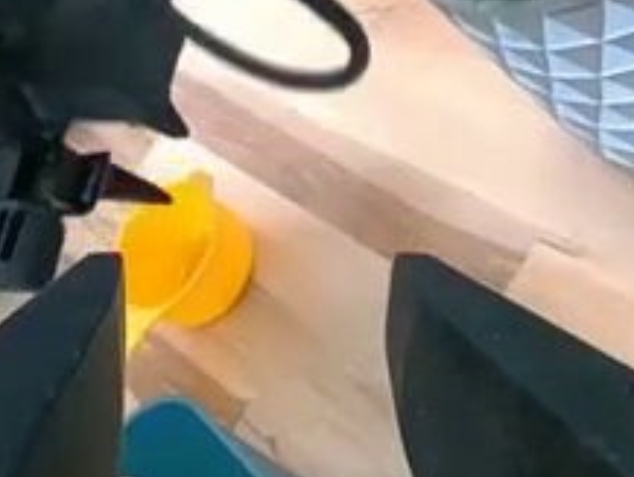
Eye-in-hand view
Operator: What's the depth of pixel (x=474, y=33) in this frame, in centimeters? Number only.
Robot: 31.6
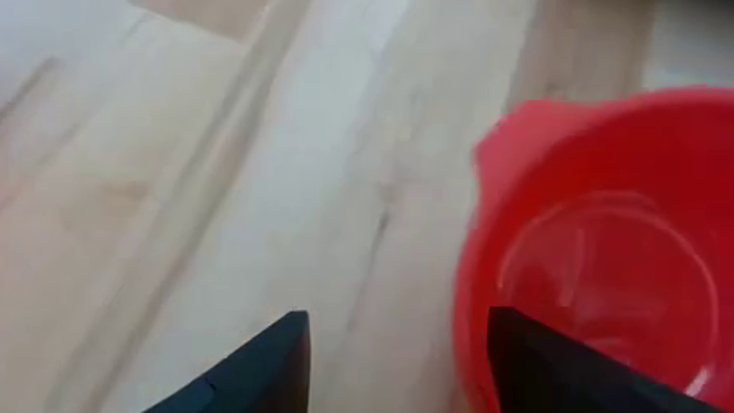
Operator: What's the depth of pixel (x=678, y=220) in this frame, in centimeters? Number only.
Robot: 12.8
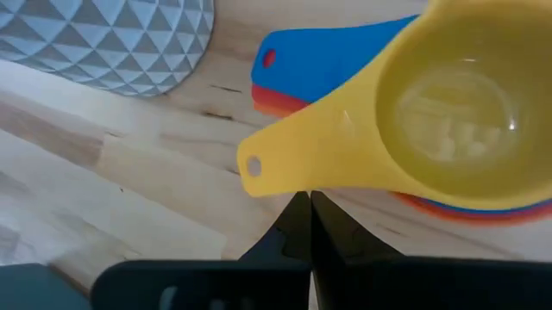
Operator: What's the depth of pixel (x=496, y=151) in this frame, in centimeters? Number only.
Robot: 11.5
